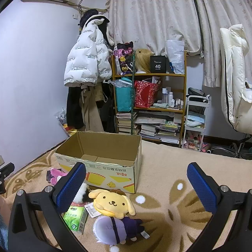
Operator: Is the distance from the camera to the yellow dog plush at 112,203 smaller than the distance from the camera to the spot at pixel 82,70?
Robot: yes
Operator: From where this photo was taken, how far away is the purple-and-white doll at 116,228, in millimetres? Number only.
Robot: 174
Operator: For the log: distance between the yellow dog plush at 112,203 and the pink-and-white plush at 56,174, in millimetres? Number only.
Robot: 199
Operator: What is the distance between the camera and the white cart at 195,120, in millimetres? Number only.
Robot: 935
Operator: What is the range offset of the spot at pixel 119,40 behind the pink-and-white plush at 56,174, in millimetres? Number only.
Robot: 814
Operator: What's the distance from my viewpoint to the spot at pixel 133,217, in millimetres? Number only.
Robot: 231
